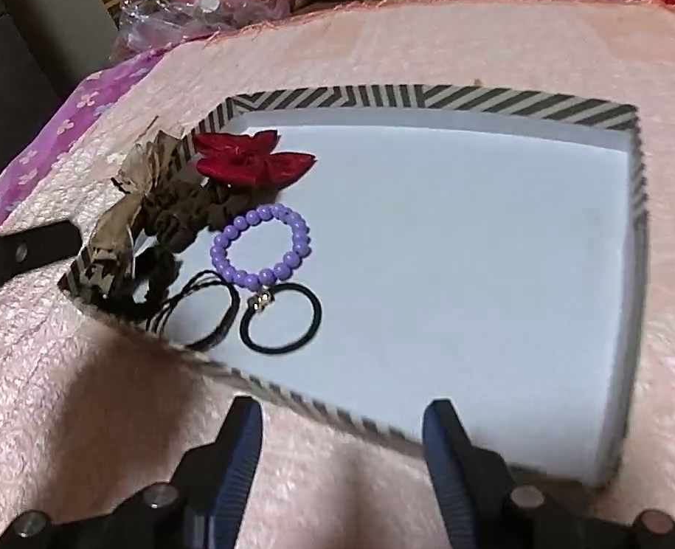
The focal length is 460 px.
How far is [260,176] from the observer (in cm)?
29.5

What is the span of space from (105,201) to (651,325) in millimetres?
463

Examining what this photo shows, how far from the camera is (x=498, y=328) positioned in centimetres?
19.7

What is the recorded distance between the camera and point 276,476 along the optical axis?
0.18 meters

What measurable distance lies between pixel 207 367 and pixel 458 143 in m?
0.21

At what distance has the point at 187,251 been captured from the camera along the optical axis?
0.30 m

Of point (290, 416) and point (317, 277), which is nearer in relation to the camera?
point (290, 416)

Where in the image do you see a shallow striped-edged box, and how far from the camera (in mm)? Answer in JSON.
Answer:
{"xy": [642, 203], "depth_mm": 175}

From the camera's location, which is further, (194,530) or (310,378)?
(310,378)

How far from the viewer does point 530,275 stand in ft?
0.69

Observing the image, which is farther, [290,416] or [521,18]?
[521,18]

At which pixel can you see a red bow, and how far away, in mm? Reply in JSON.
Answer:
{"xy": [251, 162], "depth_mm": 306}

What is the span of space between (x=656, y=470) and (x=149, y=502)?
17.6cm

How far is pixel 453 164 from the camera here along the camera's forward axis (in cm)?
27.9

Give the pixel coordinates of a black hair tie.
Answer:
(282, 319)

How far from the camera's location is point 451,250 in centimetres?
23.4

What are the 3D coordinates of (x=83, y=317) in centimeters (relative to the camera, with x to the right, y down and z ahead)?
(-18.9, 3.0, 29.8)

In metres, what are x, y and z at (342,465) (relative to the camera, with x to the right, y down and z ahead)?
(0.002, 0.080, 0.178)

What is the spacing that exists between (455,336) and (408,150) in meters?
0.15

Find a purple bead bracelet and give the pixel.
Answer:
[260, 244]

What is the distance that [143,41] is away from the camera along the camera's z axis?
31.14 inches
